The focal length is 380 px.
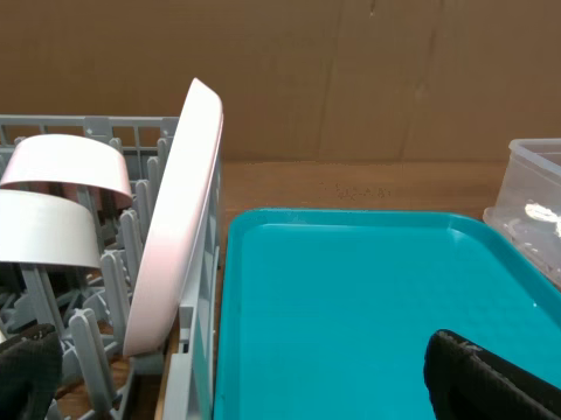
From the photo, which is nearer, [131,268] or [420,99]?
[131,268]

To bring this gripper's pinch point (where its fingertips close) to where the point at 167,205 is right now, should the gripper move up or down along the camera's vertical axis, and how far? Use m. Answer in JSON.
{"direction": "up", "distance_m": 0.036}

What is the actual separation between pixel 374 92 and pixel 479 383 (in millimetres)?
566

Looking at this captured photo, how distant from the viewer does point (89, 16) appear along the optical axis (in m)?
0.483

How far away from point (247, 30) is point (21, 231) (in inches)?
16.29

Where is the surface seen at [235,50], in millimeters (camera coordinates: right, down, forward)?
(-64, -225, 531)

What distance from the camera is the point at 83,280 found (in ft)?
0.997

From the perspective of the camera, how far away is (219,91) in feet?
1.828

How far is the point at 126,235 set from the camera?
0.275 metres

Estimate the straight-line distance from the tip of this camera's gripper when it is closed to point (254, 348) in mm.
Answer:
213

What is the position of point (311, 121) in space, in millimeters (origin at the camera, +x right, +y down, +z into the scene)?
(47, -138, 603)

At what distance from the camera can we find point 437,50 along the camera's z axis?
572mm

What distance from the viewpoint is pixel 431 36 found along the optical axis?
1.837 feet

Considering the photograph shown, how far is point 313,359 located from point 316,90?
1.347 ft

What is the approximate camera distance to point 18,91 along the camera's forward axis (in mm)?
518

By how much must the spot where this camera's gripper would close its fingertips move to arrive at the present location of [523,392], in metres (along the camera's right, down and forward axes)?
(0.051, -0.003, -0.026)

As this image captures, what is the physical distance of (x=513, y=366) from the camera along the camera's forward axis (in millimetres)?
77

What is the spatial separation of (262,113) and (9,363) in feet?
1.789

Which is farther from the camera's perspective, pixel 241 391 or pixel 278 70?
pixel 278 70

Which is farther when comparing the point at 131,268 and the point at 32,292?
the point at 131,268

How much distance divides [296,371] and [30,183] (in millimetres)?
257

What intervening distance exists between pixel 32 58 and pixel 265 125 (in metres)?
0.347

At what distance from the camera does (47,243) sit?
22.5 centimetres

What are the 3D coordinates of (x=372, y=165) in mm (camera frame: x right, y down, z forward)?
(149, -74, 641)

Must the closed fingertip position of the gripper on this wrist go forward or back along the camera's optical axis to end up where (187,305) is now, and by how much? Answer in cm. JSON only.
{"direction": "forward", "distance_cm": 9.7}

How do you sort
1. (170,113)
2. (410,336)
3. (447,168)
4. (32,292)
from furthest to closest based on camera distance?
(447,168), (170,113), (410,336), (32,292)

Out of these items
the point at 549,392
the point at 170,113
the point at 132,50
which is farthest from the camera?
the point at 170,113
